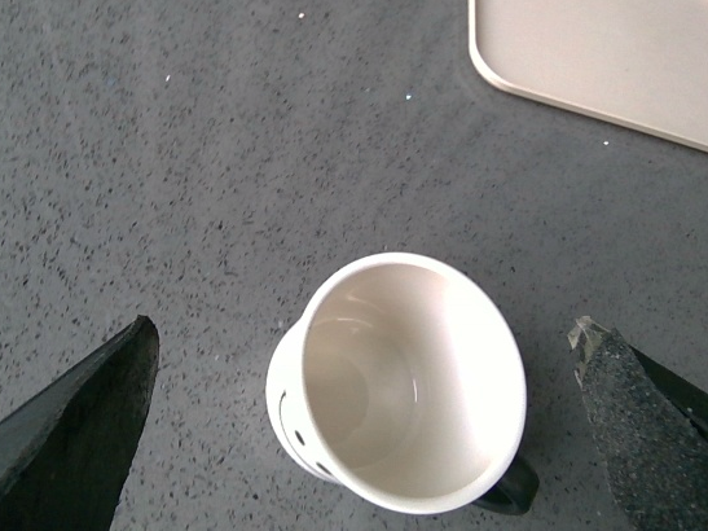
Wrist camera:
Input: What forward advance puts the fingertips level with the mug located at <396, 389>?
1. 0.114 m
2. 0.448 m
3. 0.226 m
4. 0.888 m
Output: 1
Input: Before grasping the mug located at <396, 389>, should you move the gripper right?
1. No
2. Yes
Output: 2
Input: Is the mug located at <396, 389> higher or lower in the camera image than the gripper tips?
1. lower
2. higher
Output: 1
